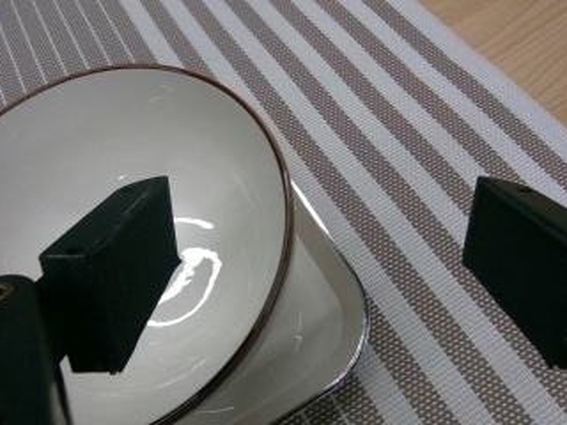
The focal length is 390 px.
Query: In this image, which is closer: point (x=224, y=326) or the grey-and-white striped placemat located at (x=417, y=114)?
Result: Closer: point (x=224, y=326)
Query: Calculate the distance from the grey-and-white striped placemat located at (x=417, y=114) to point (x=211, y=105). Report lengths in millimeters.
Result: 113 millimeters or so.
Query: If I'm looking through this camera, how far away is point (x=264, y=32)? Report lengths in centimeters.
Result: Point (x=264, y=32) sits about 23.2 centimeters away.
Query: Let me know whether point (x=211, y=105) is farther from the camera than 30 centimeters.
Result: No
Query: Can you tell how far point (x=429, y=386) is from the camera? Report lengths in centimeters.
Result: 14.4 centimeters.
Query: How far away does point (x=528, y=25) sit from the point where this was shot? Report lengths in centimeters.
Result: That's 21.3 centimeters.
